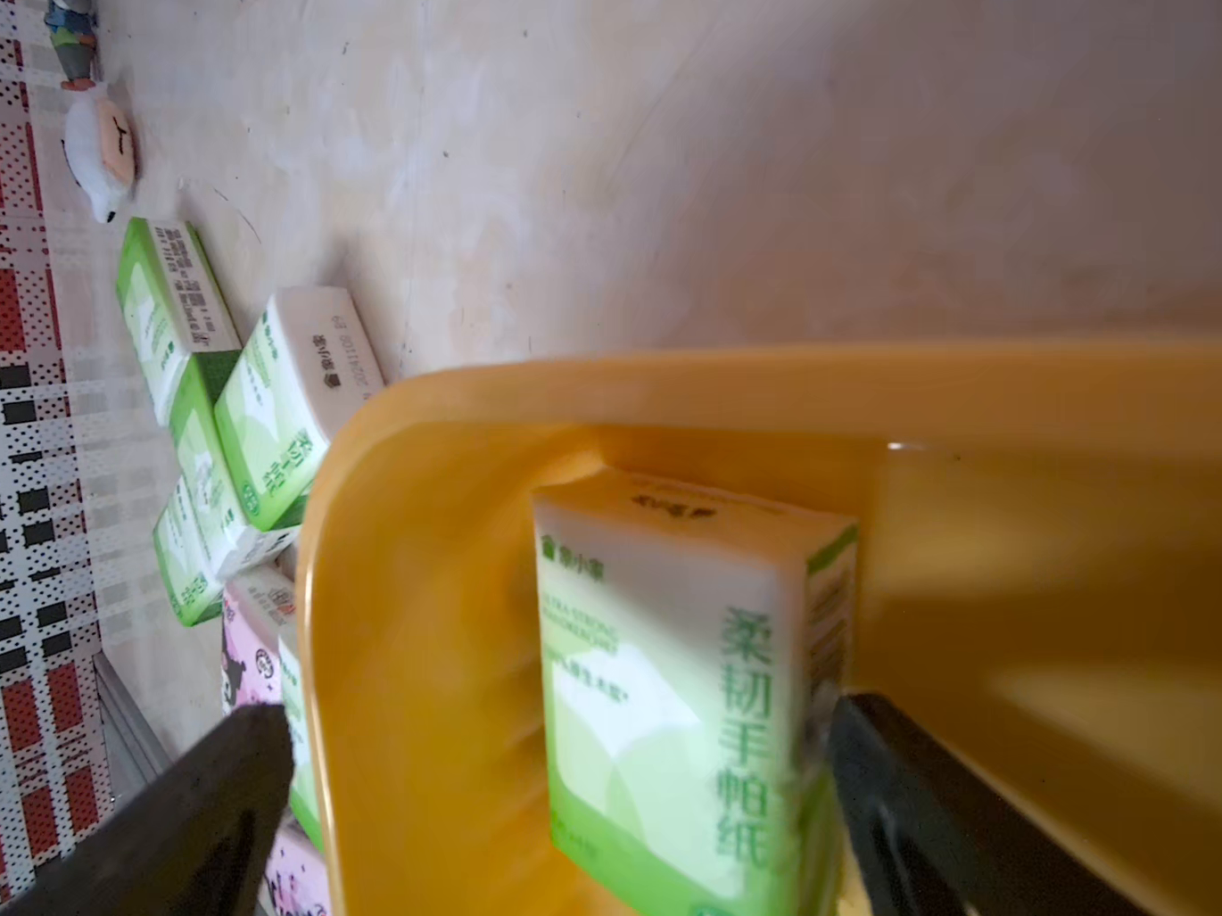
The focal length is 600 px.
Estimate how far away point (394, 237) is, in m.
0.187
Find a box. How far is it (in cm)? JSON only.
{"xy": [698, 583], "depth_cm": 8.7}
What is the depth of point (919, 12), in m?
0.090
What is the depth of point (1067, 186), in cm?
8.2
